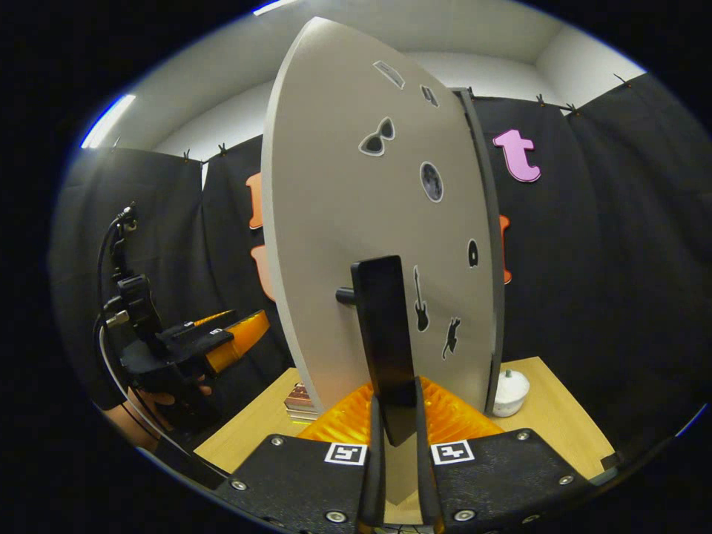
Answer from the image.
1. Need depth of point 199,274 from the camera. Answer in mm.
889
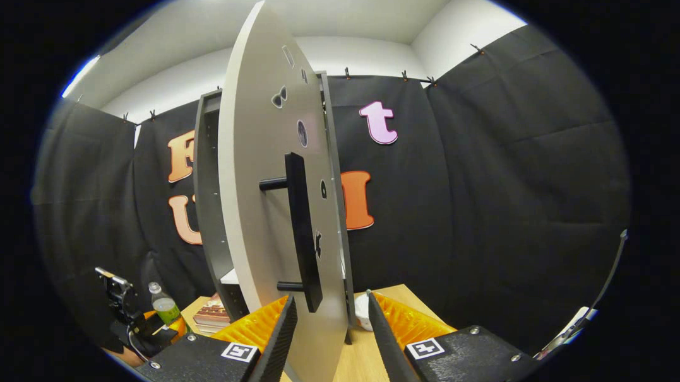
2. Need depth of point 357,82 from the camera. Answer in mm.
938
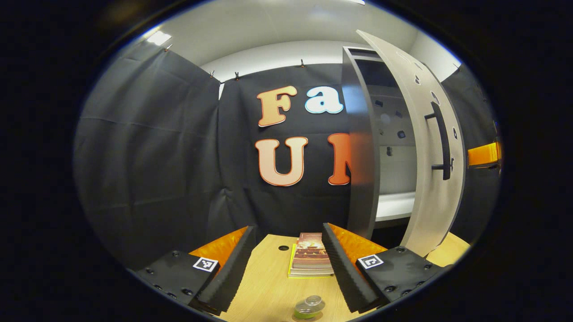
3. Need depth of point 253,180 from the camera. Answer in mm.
891
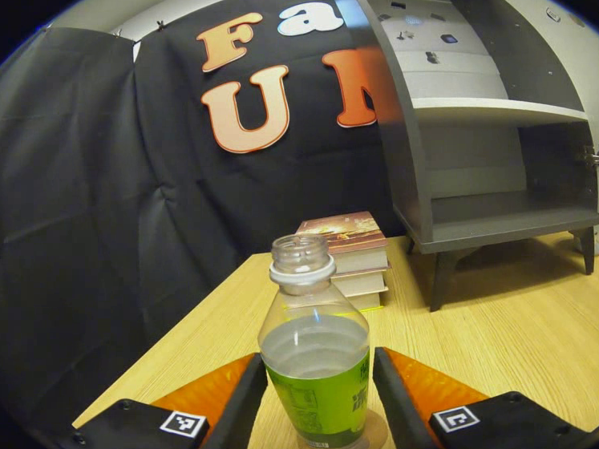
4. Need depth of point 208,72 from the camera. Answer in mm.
727
